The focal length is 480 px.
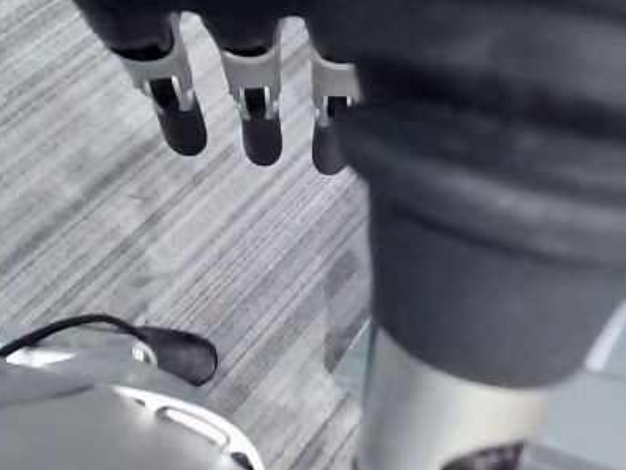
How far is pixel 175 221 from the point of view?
23.43 inches

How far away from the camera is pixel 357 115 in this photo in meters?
0.06

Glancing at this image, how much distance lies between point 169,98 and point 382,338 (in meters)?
0.12

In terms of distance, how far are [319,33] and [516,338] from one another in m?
0.05

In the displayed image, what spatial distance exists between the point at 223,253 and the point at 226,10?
1.777ft

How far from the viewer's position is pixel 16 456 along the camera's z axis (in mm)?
169

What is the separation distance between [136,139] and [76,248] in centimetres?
15.0

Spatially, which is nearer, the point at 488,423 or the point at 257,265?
the point at 488,423

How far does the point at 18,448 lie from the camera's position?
6.77 inches

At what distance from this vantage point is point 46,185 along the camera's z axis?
1.843ft

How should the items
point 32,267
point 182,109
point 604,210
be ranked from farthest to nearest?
point 32,267
point 182,109
point 604,210

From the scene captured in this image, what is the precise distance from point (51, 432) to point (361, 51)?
19.7cm

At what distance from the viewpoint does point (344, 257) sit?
2.143 ft

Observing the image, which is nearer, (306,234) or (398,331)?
(398,331)

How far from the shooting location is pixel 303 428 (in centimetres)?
60.3

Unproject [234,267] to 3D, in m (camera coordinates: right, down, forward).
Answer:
(-0.101, 0.042, 0.607)

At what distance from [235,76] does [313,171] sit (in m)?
0.50

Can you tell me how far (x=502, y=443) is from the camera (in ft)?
0.23

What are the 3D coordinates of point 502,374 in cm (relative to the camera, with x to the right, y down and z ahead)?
(2.5, 1.9, 6.4)

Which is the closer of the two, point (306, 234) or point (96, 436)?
point (96, 436)

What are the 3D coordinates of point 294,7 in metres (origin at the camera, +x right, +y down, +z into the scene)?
(-0.003, -0.034, 0.072)

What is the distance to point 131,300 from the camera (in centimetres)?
56.7

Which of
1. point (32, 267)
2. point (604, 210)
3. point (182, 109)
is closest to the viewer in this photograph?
point (604, 210)
